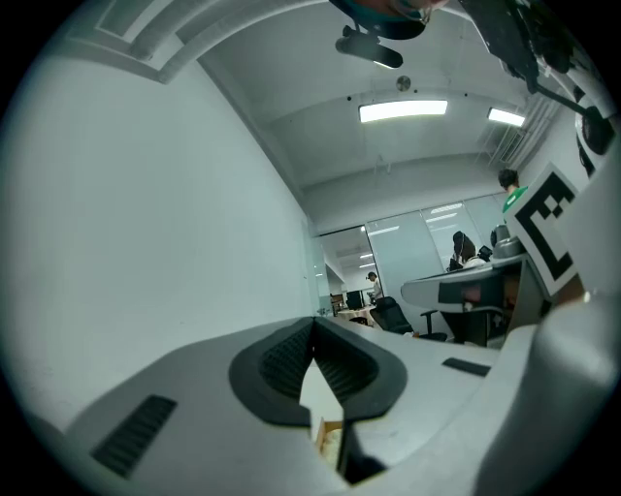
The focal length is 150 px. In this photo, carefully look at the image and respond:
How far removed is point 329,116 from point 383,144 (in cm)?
104.2

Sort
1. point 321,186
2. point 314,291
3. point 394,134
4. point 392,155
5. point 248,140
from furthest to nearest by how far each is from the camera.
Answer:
point 321,186 > point 392,155 > point 394,134 > point 314,291 > point 248,140

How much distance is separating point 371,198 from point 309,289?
2002 mm

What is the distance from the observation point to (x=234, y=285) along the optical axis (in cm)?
60.9

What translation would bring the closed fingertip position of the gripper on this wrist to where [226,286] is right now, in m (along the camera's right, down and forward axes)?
(-0.365, 0.116, 0.455)

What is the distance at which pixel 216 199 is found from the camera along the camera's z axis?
57.6 centimetres

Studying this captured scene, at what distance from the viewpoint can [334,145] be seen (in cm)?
199.8

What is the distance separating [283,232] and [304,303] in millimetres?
722

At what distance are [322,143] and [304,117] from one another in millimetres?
497

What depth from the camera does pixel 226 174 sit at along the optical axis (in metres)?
0.643

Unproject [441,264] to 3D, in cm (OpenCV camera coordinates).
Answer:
(198.9, 27.2, 174.6)

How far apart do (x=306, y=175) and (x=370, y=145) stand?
121.3 centimetres

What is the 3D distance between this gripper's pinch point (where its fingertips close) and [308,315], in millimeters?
1434

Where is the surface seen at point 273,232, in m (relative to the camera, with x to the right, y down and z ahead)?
(-0.266, -0.103, 1.040)

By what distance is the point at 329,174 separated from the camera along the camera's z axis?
248.9cm

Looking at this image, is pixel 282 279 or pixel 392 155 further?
pixel 392 155

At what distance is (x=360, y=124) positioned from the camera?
5.523ft

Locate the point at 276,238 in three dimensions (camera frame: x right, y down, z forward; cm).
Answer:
(-25.0, -6.2, 106.7)

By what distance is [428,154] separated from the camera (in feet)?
6.708

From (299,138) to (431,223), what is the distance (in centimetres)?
252.0

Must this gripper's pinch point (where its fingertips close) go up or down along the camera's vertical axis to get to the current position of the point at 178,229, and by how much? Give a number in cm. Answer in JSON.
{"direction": "up", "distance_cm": 11.4}

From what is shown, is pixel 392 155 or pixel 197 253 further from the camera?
pixel 392 155

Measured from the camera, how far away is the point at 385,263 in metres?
2.063

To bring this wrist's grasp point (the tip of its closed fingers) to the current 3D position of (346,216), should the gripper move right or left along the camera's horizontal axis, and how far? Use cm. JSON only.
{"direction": "right", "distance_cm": 66.3}

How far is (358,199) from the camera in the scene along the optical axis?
8.368ft

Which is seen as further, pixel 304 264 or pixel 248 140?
pixel 304 264

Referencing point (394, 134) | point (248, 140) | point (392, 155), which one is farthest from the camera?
point (392, 155)
